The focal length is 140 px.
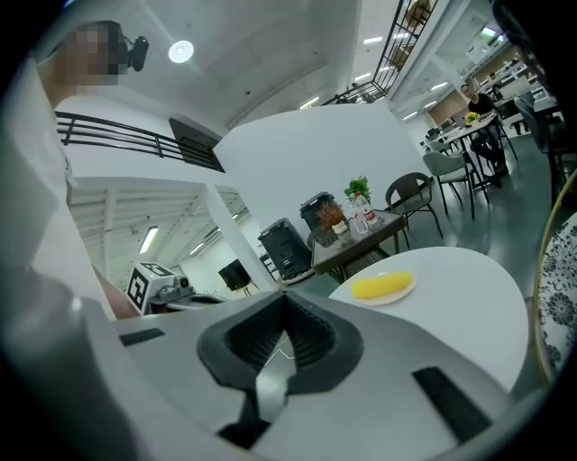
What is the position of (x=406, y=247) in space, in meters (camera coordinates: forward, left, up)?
(1.255, -1.362, -0.242)

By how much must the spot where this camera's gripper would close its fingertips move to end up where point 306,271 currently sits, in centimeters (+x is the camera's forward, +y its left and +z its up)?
(210.7, -34.5, -71.4)

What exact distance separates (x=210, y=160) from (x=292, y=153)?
6.973ft

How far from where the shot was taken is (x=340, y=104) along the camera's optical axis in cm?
223.7

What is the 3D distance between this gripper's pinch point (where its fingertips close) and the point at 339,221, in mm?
1048

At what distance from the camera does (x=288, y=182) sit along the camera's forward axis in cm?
260.1

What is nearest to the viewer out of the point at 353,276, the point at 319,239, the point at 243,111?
the point at 353,276

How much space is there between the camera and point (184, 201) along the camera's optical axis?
98.40 inches

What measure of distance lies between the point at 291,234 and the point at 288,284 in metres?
0.89

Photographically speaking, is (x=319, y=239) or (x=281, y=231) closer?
(x=319, y=239)

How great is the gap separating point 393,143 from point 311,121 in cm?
172.7

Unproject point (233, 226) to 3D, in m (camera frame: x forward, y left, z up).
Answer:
(2.330, 0.940, -0.008)

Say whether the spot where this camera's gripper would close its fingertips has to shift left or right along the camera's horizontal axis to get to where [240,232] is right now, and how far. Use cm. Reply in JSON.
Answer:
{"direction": "left", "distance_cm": 83.1}

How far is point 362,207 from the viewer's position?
0.81 m

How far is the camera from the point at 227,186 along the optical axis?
2792mm

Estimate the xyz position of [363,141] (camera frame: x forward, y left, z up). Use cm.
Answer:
(217.2, -147.9, 162.3)

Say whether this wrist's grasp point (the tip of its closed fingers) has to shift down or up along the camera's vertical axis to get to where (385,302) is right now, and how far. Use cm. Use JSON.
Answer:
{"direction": "down", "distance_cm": 13.4}

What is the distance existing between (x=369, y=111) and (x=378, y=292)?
11.544ft

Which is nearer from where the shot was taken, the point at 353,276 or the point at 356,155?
the point at 353,276

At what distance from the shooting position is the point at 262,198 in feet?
9.28

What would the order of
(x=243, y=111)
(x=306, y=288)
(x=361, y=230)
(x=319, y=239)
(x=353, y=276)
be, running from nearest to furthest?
1. (x=353, y=276)
2. (x=361, y=230)
3. (x=319, y=239)
4. (x=306, y=288)
5. (x=243, y=111)

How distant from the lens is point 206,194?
7.395 feet

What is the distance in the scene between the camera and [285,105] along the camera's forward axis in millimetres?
4084

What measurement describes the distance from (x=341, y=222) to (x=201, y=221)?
4.20 m

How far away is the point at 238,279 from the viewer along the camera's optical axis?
226.4 centimetres

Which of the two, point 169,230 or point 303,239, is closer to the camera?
point 303,239

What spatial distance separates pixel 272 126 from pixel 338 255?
305.6 cm
